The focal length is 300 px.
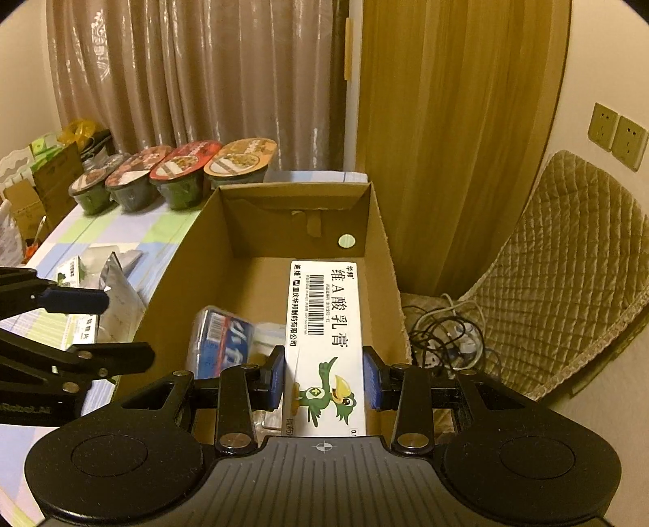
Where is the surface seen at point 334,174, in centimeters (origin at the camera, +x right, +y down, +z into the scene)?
(2.8, -24.7, 68.4)

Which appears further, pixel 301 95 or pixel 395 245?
pixel 301 95

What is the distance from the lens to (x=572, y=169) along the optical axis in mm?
446

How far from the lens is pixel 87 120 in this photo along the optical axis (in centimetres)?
115.2

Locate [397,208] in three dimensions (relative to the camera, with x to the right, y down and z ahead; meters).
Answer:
(0.193, -0.187, 0.758)

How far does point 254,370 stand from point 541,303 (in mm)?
668

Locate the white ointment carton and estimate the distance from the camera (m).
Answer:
(325, 324), 0.141 m

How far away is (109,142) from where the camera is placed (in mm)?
1289

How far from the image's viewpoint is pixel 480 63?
18.55 inches

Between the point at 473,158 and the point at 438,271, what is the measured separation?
0.38 meters

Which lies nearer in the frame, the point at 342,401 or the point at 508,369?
the point at 342,401

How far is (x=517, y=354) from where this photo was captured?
0.60 meters

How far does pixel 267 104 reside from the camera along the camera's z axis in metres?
1.31

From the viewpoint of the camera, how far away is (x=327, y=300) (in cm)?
14.8

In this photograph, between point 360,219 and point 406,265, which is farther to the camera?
point 406,265

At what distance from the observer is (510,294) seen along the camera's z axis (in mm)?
668

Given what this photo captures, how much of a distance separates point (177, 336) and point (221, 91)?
1428 millimetres

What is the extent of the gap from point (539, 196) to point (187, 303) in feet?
2.39
